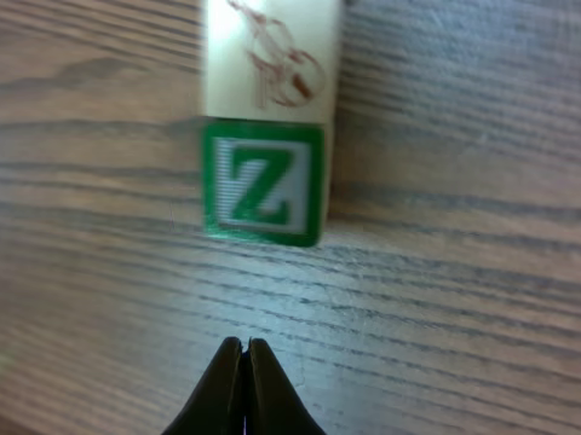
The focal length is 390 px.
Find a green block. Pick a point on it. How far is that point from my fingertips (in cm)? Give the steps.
Where the fingertips would meet: at (242, 359), depth ~ 9.5 cm
Green block: at (264, 156), depth ~ 9.3 cm
Forward = object depth - fingertip depth = 9.3 - 9.5 = -0.2 cm
Right of the fingertips ~ 0.5 cm
Down from the fingertips ~ -4.9 cm
Distance = sqrt(forward**2 + right**2 + down**2) = sqrt((-0.2)**2 + 0.5**2 + (-4.9)**2) = 4.9 cm
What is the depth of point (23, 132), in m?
0.14
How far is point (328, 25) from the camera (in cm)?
8.2
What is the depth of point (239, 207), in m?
0.10
